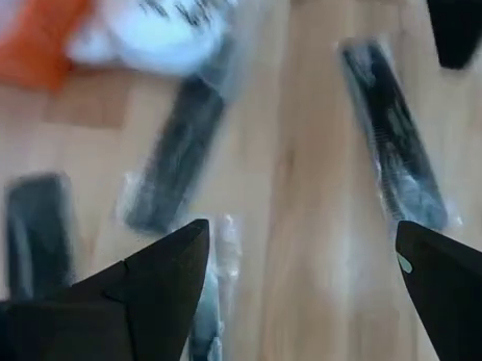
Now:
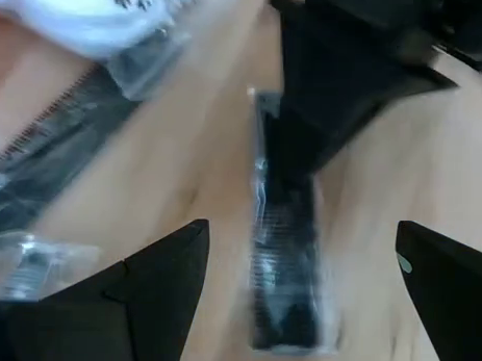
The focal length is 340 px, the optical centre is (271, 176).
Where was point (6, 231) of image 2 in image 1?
[172, 219]
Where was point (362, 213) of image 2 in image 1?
[429, 135]
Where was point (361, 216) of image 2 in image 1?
[429, 138]
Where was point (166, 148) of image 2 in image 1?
[258, 128]
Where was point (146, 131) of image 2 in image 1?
[239, 120]
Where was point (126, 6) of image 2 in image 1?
[198, 27]
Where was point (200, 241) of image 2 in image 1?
on the gripper
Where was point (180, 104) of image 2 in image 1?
[256, 91]
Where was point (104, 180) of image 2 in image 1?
[223, 165]
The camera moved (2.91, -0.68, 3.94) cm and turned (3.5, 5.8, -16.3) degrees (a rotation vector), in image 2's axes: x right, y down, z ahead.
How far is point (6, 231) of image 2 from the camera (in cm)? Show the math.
Match in image 1: (172, 219)
Lens distortion: small
Corrected for the turn = (172, 219) rotated by (-3.5, -5.8, 16.3) degrees = (121, 206)
Disparity in x = 121 − 6 = 115 px
Pixels from centre = 121 − 271 = -150 px
Depth = (focal length × move right − pixels from centre × move ahead) / disparity = (340 × 2.91 − (-150) × 3.94) / 115 = (989.4 − (-591)) / 115 = 1580.4 / 115 = 13.7 cm
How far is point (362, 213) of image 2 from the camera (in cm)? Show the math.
Match in image 1: (429, 135)
Lens distortion: small
Corrected for the turn = (429, 135) rotated by (-3.5, -5.8, 16.3) degrees = (391, 196)
Disparity in x = 391 − 362 = 29 px
Pixels from centre = 391 − 271 = 120 px
Depth = (focal length × move right − pixels from centre × move ahead) / disparity = (340 × 2.91 − 120 × 3.94) / 29 = (989.4 − 472.8) / 29 = 516.6 / 29 = 17.8 cm
